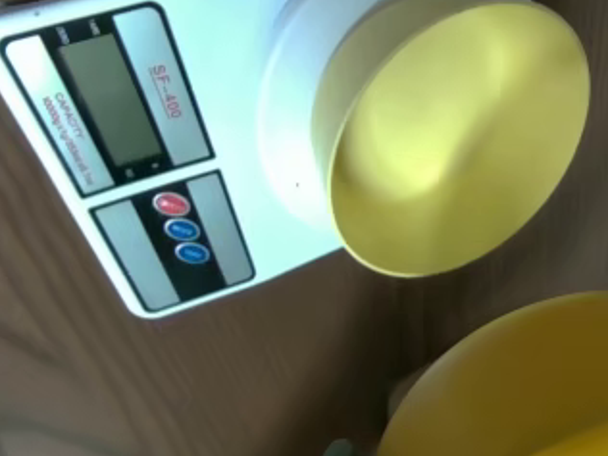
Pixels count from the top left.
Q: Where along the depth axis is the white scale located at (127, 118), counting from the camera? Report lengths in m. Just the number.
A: 0.250
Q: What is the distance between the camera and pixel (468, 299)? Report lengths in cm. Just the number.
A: 43.6
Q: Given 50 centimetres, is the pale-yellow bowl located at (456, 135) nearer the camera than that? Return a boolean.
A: True
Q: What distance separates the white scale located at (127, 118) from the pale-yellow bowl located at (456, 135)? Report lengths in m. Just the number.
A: 0.144
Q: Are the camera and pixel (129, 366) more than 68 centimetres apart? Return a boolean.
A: False
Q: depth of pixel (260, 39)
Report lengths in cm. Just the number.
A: 24.6
